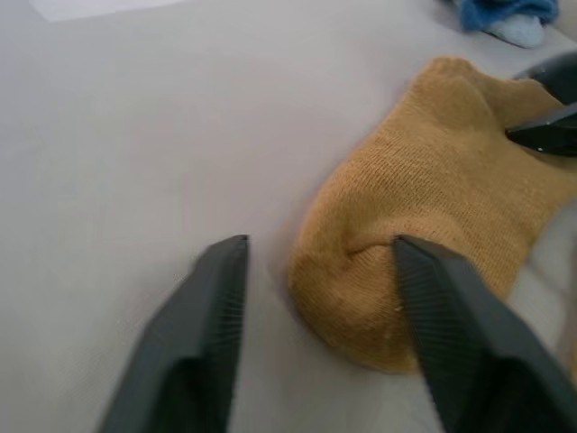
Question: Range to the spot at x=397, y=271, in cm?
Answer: About 10.3 centimeters

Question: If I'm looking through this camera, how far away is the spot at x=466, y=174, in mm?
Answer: About 149 millimeters

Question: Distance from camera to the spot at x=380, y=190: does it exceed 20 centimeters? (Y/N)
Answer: N

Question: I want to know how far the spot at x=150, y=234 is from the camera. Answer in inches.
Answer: About 4.1 inches

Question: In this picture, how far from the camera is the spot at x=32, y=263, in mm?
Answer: About 92 millimeters

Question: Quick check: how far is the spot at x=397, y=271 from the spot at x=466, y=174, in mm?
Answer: About 72 millimeters

